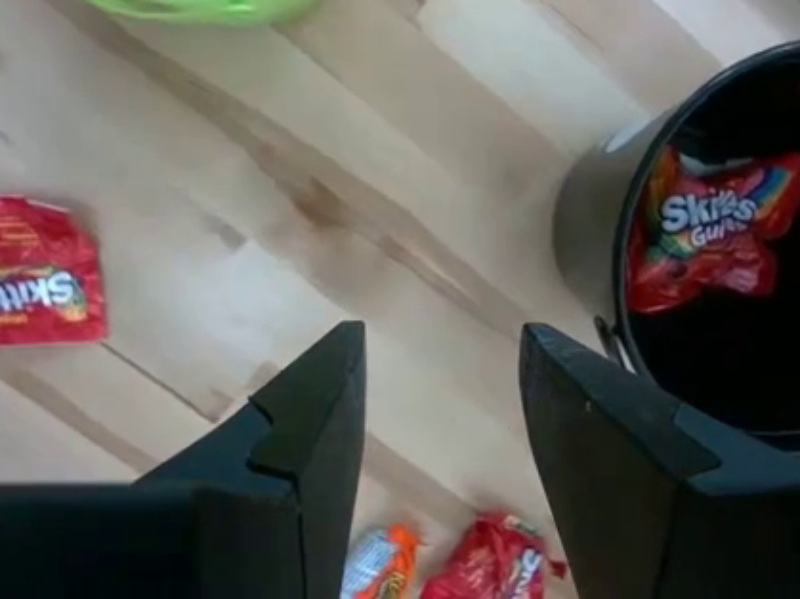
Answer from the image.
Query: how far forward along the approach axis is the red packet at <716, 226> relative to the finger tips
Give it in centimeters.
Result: 17.3cm along the approach axis.
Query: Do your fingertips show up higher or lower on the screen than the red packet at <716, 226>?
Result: The fingertips are lower in the photo.
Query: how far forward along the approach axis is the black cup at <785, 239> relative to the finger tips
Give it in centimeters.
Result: 18.2cm along the approach axis.
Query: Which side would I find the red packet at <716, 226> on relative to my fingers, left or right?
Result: That's right.
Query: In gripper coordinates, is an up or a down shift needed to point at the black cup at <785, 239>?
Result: In the tool frame, the vertical direction toward the black cup at <785, 239> is down.
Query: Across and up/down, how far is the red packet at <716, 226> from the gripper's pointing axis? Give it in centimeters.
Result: It's 13.4cm to the right and 3.2cm down in the gripper's frame.
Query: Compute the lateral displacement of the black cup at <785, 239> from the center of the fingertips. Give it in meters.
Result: Looks like 0.173m to the right.
